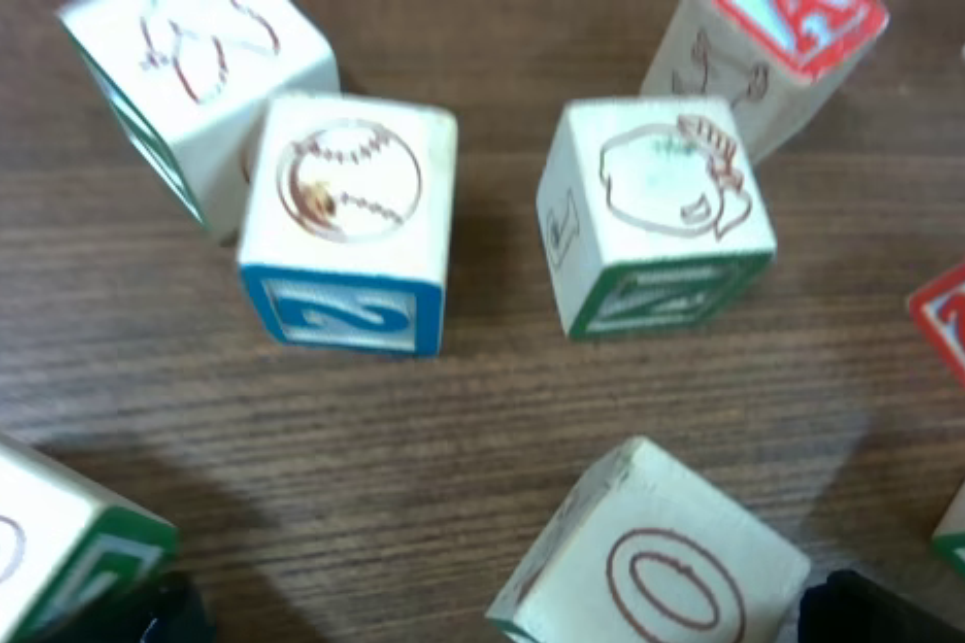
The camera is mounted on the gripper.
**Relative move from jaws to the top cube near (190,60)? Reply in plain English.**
5.3 cm left, 7.0 cm up and 5.1 cm forward in the gripper frame.

